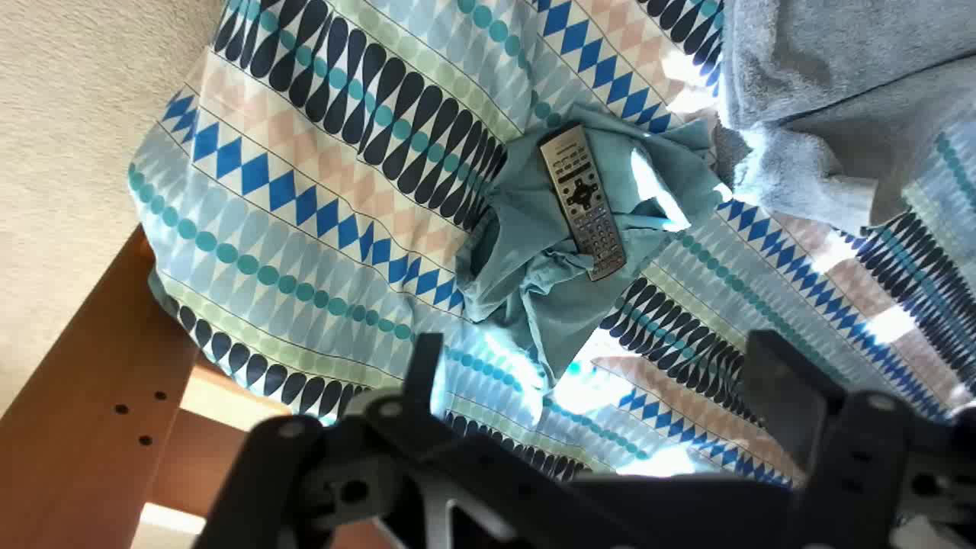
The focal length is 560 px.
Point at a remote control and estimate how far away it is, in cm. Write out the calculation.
Position in the image: (584, 201)
Opposite edges: (559, 131), (607, 277)
Span in the image = sqrt((607 - 559)^2 + (277 - 131)^2) = 154 px
Real span ≈ 18.1 cm
Depth = focal length * real span / span in the image = 560 * 18.1 / 154 = 65.8 cm
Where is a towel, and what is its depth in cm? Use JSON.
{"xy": [847, 99], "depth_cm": 64.1}
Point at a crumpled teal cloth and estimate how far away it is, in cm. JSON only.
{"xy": [569, 312], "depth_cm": 67.1}
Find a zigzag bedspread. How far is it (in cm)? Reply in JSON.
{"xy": [306, 221], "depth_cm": 50.9}
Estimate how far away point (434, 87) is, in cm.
48.8
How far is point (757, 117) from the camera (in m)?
0.620
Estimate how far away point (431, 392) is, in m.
0.130
